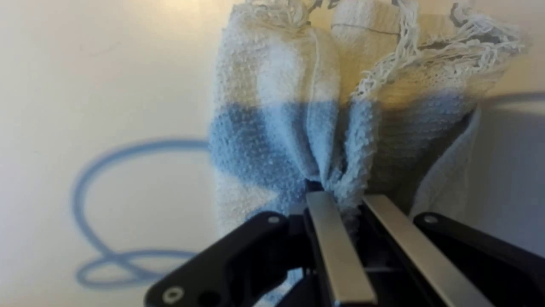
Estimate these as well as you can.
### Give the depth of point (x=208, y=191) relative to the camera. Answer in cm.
Close to 20.1 cm.

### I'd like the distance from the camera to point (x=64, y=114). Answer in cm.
Roughly 18.5 cm.

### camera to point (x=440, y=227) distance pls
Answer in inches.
Maybe 4.6 in.

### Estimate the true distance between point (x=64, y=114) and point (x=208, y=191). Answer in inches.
About 3.8 in.

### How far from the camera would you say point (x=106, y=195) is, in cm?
Point (x=106, y=195) sits about 20.2 cm away.

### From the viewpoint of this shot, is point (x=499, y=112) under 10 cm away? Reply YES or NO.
NO

